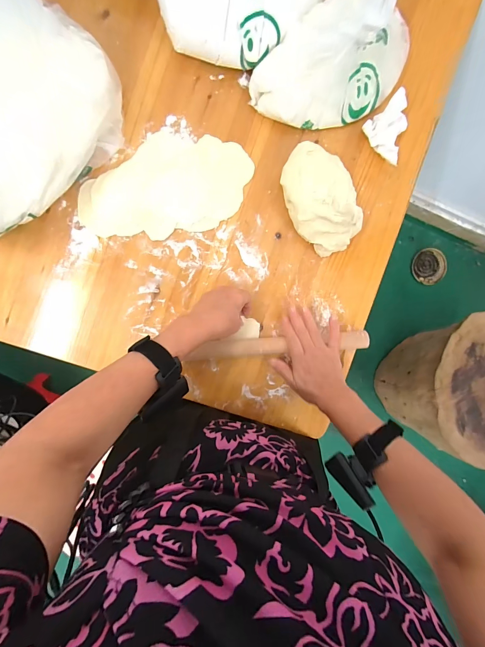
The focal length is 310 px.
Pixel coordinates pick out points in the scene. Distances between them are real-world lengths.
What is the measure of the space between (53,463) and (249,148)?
0.473 metres

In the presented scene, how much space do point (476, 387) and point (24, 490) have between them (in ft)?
3.626

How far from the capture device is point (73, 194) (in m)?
0.455

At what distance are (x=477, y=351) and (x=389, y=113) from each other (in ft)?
2.556

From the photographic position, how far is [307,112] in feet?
1.501

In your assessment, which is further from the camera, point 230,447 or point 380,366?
point 380,366

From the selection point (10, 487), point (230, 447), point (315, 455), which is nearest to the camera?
point (10, 487)

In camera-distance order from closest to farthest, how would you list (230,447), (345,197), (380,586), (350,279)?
1. (380,586)
2. (230,447)
3. (345,197)
4. (350,279)

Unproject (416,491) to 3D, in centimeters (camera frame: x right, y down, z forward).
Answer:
(18.5, 17.9, 32.9)

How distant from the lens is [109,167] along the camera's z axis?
0.462 meters

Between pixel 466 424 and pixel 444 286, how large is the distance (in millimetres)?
616

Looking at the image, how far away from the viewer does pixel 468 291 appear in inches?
50.78

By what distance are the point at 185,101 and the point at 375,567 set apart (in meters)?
0.577

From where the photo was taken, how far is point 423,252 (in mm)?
1278

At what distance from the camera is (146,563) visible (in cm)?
16.6

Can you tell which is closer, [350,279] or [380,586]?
[380,586]

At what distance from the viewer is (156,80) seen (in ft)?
1.502

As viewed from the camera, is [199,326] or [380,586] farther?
[199,326]

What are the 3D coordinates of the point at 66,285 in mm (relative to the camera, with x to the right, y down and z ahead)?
(-266, -57, 466)

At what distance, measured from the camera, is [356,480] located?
1.280 ft

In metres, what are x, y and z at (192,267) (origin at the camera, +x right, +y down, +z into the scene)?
(-0.077, -0.087, 0.480)

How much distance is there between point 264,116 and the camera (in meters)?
0.469

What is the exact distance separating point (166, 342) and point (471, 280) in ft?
4.663
